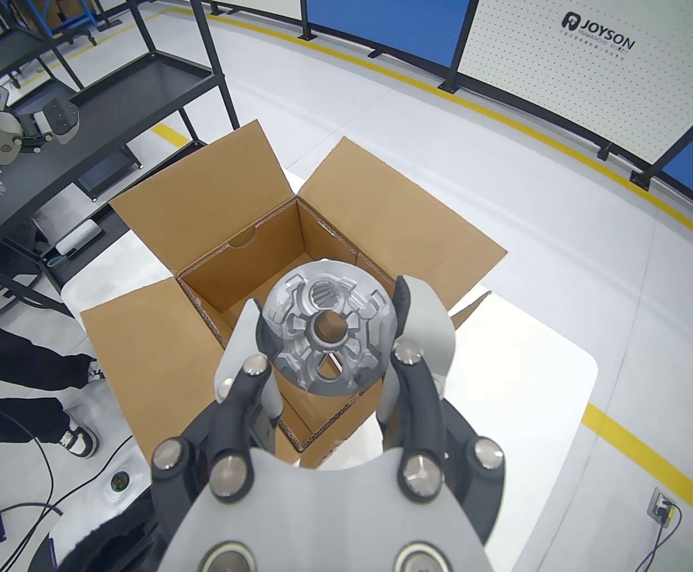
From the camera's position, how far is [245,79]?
2.070m

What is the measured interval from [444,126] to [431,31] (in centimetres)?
75.4

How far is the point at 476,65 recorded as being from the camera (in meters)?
1.718

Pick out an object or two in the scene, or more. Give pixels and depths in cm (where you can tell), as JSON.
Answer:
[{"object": "open cardboard box", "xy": [233, 260], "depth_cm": 44.2}, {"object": "black metal rack", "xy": [82, 108]}, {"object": "round grey metal hub", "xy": [326, 332], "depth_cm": 11.4}]

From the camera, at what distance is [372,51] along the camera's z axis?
86.97 inches

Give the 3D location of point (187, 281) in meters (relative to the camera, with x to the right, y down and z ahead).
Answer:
(-0.232, -0.007, 0.397)

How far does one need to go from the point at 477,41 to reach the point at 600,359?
6.759 feet

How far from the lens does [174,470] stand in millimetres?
66

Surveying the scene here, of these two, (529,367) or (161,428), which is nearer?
(161,428)

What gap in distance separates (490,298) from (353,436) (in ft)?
1.217

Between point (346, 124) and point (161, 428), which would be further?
point (346, 124)

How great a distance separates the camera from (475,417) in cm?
43.7

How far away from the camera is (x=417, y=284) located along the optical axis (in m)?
0.111

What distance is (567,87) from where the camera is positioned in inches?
57.36

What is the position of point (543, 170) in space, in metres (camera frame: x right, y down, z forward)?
(1.299, -0.741, 1.572)

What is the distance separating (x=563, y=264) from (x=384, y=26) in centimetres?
222.5

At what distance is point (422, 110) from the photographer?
1848mm

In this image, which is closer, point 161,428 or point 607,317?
point 161,428
